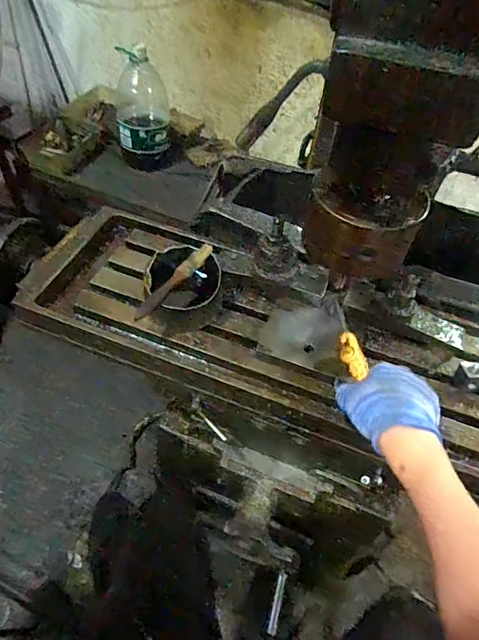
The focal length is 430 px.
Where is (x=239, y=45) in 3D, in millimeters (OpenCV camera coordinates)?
(-1, -968, 1521)

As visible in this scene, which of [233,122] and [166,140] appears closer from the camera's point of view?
[166,140]

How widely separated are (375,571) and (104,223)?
695 millimetres

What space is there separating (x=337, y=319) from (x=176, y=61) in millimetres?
1529

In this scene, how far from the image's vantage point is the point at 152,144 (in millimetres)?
1484

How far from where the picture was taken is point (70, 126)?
5.248ft

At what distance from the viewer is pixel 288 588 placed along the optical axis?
26.40 inches

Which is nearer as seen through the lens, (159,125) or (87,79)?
(159,125)

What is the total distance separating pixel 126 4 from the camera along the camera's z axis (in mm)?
1593

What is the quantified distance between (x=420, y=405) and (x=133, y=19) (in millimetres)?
1786

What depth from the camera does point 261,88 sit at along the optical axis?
1.599m

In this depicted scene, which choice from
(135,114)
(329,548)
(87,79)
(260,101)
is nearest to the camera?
(329,548)

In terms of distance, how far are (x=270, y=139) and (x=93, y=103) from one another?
71.0 cm

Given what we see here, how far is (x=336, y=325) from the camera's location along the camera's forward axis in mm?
580

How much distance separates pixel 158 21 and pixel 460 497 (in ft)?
6.012

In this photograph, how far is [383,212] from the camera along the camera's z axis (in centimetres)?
46.4

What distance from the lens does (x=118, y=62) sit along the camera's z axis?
67.25 inches

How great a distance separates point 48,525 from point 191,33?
5.384 feet

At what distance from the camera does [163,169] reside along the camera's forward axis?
153.9 cm

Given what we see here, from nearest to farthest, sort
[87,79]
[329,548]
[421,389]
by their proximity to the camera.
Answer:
[421,389] → [329,548] → [87,79]

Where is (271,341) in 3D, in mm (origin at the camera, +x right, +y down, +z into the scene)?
(43, 28, 568)

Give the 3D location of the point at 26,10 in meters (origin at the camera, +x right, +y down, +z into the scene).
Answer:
(-0.863, -1.250, 1.745)

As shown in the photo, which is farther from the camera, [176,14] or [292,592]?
[176,14]
